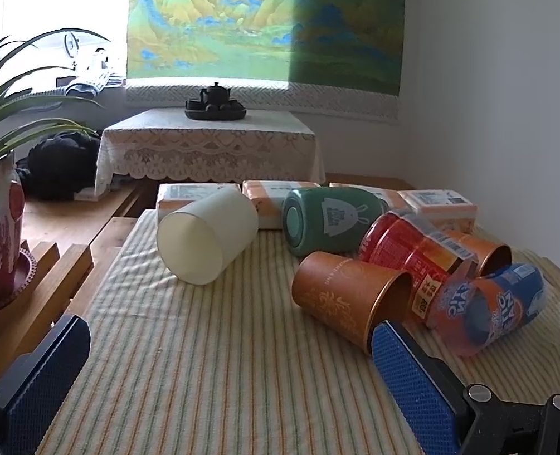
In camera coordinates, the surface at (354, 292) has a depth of 24.9 centimetres.
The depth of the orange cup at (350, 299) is 24.8 centimetres.
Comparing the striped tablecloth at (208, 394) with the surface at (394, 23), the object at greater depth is the surface at (394, 23).
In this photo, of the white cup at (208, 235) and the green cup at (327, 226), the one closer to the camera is the white cup.
